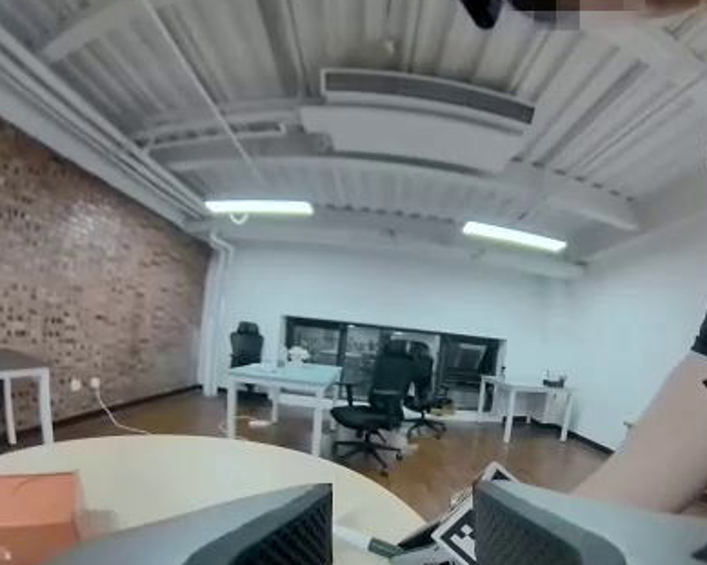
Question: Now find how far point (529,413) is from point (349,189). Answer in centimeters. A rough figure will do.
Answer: roughly 436 centimeters

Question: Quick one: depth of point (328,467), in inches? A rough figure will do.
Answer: roughly 22 inches

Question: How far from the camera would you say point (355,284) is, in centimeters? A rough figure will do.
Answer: roughly 428 centimeters

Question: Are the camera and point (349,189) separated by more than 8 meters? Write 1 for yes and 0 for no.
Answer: 0

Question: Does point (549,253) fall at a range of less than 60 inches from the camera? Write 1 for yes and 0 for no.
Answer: 0

